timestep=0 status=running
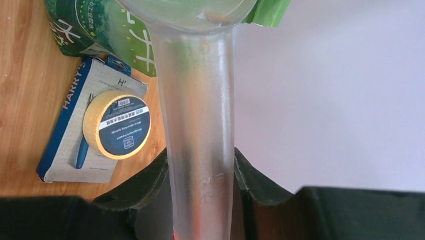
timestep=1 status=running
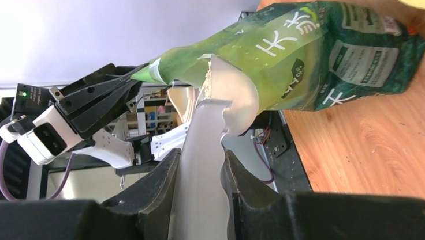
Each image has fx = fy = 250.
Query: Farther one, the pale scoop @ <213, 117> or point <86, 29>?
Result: point <86, 29>
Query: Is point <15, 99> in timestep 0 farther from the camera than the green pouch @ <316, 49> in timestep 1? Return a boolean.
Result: true
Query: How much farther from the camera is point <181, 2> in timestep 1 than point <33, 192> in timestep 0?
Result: 277 millimetres
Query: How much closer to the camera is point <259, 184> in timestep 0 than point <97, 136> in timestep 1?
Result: 414 millimetres
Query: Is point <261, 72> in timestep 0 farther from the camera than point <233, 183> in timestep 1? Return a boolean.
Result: true
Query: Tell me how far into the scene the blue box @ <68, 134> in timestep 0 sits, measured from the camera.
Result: 345 millimetres
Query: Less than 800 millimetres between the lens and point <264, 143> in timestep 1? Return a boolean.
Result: true
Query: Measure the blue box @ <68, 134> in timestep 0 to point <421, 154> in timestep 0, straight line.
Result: 593 millimetres
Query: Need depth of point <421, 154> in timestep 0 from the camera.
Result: 458 millimetres
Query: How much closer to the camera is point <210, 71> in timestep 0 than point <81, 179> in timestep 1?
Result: 3414 millimetres
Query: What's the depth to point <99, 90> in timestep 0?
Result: 366 millimetres
